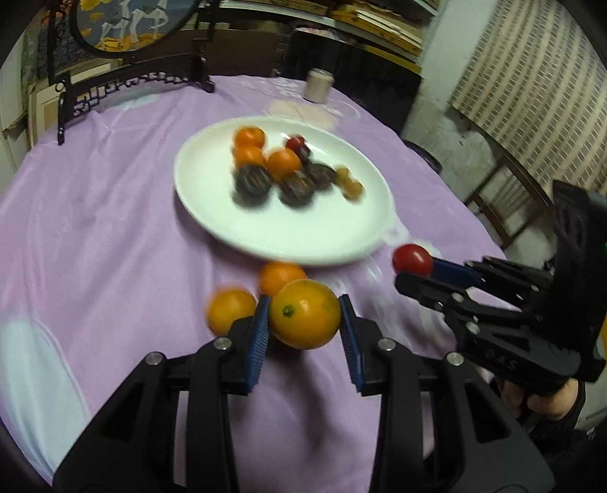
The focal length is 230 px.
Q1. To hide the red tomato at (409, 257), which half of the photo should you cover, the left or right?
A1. right

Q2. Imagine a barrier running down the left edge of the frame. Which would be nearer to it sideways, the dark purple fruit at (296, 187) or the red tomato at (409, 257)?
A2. the dark purple fruit

